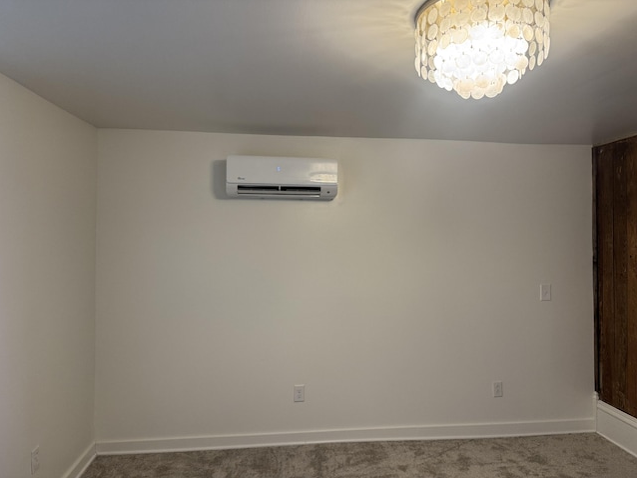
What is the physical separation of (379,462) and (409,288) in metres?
1.21

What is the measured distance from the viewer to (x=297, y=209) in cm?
270

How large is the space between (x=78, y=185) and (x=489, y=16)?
2412 millimetres

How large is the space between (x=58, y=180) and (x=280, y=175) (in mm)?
1308

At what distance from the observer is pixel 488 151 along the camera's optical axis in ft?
9.28

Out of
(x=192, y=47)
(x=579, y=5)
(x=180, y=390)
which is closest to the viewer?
(x=579, y=5)

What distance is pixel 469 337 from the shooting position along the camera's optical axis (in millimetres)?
2801

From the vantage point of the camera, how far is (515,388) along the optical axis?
2.82m

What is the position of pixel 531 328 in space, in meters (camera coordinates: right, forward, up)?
(1.68, 2.84, -0.71)

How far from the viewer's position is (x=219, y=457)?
247cm

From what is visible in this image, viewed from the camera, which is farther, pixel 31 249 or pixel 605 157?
pixel 605 157

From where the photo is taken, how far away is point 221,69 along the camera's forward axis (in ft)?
5.24

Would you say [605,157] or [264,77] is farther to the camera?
[605,157]

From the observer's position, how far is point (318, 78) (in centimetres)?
169

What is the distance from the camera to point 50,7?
116 cm

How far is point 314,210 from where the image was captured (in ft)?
8.88

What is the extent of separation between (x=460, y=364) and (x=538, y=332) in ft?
2.24

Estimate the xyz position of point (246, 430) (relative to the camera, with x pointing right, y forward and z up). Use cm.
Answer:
(-53, 263, -140)

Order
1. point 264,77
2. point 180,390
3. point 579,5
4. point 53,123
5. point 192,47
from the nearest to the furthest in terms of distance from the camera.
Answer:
point 579,5 < point 192,47 < point 264,77 < point 53,123 < point 180,390

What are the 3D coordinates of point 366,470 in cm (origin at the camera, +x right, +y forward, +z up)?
(31, 234, -150)

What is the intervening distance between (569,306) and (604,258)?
451 mm

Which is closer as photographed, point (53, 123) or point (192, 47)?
point (192, 47)

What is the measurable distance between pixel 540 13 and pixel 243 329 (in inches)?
94.4
